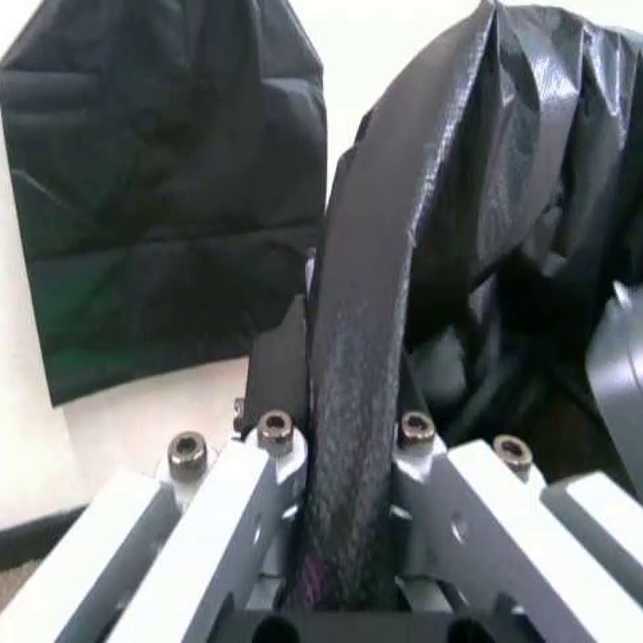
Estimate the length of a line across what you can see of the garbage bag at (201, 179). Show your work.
Real size ≈ 30.3 cm
Opposite edges: (16, 206), (325, 162)
Size in pixels = √((325 - 16)² + (206 - 162)²) = 312 px
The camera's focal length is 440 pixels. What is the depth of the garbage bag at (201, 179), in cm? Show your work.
Distance from the camera = focal length · real size / size in pixels = 440 · 30.3 / 312 = 42.7 cm
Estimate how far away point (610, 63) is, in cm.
15.7
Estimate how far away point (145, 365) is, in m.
0.47
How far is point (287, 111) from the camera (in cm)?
44.3
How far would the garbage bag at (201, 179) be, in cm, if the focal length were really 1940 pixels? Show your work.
Distance from the camera = focal length · real size / size in pixels = 1940 · 30.3 / 312 = 188.4 cm
